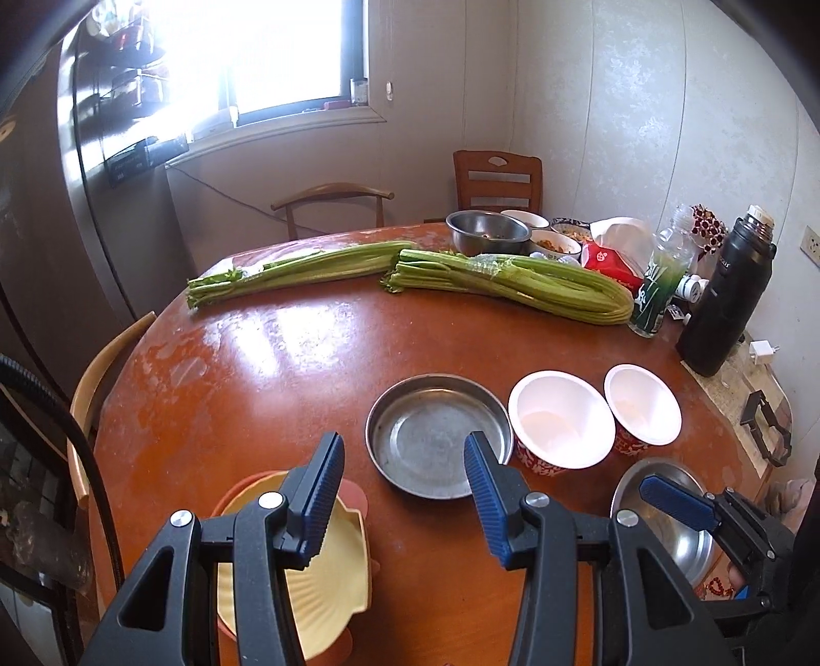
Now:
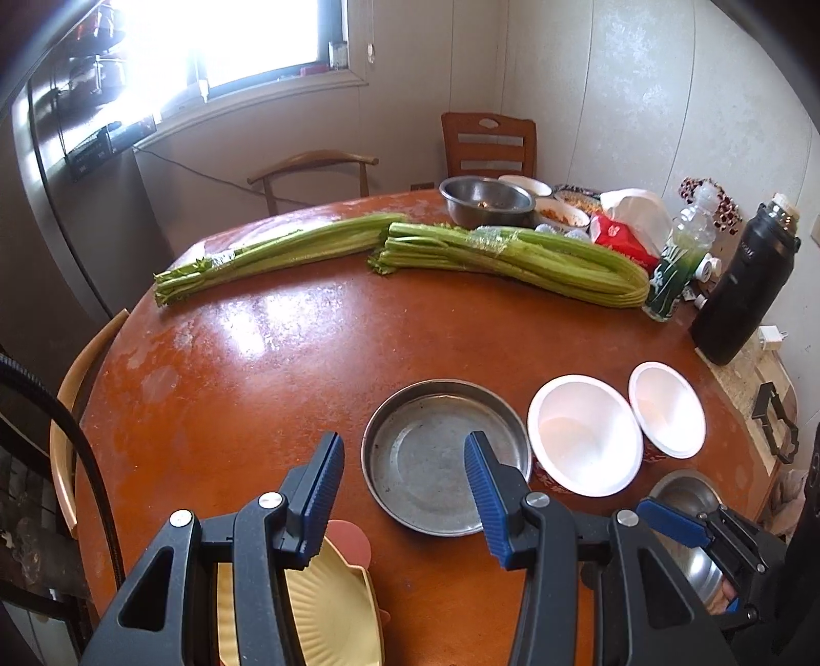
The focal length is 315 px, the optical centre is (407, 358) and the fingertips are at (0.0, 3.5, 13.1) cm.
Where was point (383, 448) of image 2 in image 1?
[385, 429]
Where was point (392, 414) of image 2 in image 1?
[394, 402]
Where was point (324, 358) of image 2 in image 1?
[338, 357]
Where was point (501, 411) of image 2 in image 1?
[488, 402]
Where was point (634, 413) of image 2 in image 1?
[607, 404]
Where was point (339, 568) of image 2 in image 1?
[337, 517]
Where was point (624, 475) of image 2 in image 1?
[597, 451]
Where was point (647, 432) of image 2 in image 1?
[620, 420]
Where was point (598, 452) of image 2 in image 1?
[576, 438]
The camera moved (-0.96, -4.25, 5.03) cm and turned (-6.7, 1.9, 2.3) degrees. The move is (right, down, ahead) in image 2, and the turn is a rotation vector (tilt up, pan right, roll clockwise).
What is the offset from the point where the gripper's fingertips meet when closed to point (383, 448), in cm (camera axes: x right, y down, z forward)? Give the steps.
Same point in image 1: (385, 429)
Lens distortion: small
Corrected for the turn = (385, 429) rotated by (6.7, -1.9, -2.3) degrees = (377, 392)
Disparity in y = 392 − 448 = -56 px
Pixels from centre = 392 − 358 = 34 px
Depth = (focal length × move down − pixels from centre × move ahead) / disparity = (315 × (-4.25) − 34 × 5.03) / (-56) = (-1338.75 − 171.02) / (-56) = -1509.77 / (-56) = 27.0 cm
Right of the camera ≈ -2.1 cm
Down from the camera ≈ 7.9 cm
Offset = (right, down, depth) − fingertips = (-2.1, 7.9, 27.0) − (0.0, 3.5, 13.1) = (-2.1, 4.4, 13.9) cm
If I closed now, would that point be between the fingertips? no
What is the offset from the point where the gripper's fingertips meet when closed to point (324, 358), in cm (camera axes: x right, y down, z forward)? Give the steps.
Same point in image 1: (338, 357)
Lens distortion: small
Corrected for the turn = (338, 357) rotated by (6.7, -1.9, -2.3) degrees = (326, 323)
Disparity in y = 323 − 358 = -35 px
Pixels from centre = 323 − 358 = -35 px
Depth = (focal length × move down − pixels from centre × move ahead) / disparity = (315 × (-4.25) − (-35) × 5.03) / (-35) = (-1338.75 − (-176.05)) / (-35) = -1162.7 / (-35) = 33.2 cm
Right of the camera ≈ -8.9 cm
Down from the camera ≈ 0.0 cm
Offset = (right, down, depth) − fingertips = (-8.9, 0.0, 33.2) − (0.0, 3.5, 13.1) = (-8.9, -3.5, 20.1) cm
If I closed now, would that point be between the fingertips? no
